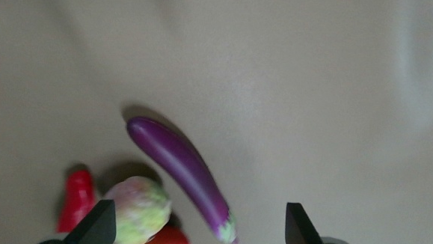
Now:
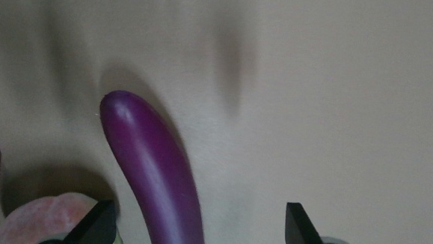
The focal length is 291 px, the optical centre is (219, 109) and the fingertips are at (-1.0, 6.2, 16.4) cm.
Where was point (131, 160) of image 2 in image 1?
[155, 153]
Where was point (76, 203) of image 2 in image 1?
[135, 182]
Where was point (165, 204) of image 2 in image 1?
[187, 175]
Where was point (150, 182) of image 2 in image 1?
[172, 164]
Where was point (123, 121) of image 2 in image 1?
[140, 134]
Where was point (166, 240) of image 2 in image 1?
[195, 194]
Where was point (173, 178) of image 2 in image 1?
[186, 161]
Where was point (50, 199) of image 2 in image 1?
[121, 183]
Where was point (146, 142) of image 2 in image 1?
[159, 142]
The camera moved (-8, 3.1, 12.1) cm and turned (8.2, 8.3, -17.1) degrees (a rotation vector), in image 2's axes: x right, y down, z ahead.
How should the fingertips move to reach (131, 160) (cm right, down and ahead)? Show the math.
Same point in image 1: (155, 153)
Lens distortion: small
With the camera's turn undone = (155, 153) rotated by (-8.2, -8.3, 17.1) degrees = (89, 170)
Shift in x = 89 − 131 = -42 px
Pixels from centre = 89 − 219 = -130 px
Depth = (focal length × move right − pixels from centre × move ahead) ÷ shift = (291 × (-8) − (-130) × 12.1) ÷ (-42) = (-2328 − (-1573)) ÷ (-42) = -755 ÷ (-42) = 18.0 cm
Right of the camera = (x − centre x) × depth ÷ focal length = (131 − 219) × 18.0 ÷ 291 = -5.4 cm
Down from the camera = (y − centre y) × depth ÷ focal length = (160 − 109) × 18.0 ÷ 291 = 3.2 cm
From the fingertips = (right, down, depth) − fingertips = (-5.4, 3.2, 18.0) − (-1.0, 6.2, 16.4) = (-4.4, -3.0, 1.6) cm
Would the fingertips close on that exact spot? no
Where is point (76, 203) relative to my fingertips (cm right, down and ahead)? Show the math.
Same point in image 1: (135, 182)
Lens distortion: small
With the camera's turn undone = (135, 182) rotated by (-8.2, -8.3, 17.1) degrees = (56, 195)
Shift in x = 56 − 76 = -20 px
Pixels from centre = 56 − 219 = -163 px
Depth = (focal length × move right − pixels from centre × move ahead) ÷ shift = (291 × (-8) − (-163) × 12.1) ÷ (-20) = (-2328 − (-1972.3)) ÷ (-20) = -355.7 ÷ (-20) = 17.8 cm
Right of the camera = (x − centre x) × depth ÷ focal length = (76 − 219) × 17.8 ÷ 291 = -8.7 cm
Down from the camera = (y − centre y) × depth ÷ focal length = (203 − 109) × 17.8 ÷ 291 = 5.7 cm
From the fingertips = (right, down, depth) − fingertips = (-8.7, 5.7, 17.8) − (-1.0, 6.2, 16.4) = (-7.7, -0.5, 1.4) cm
Would the fingertips close on that exact spot? no
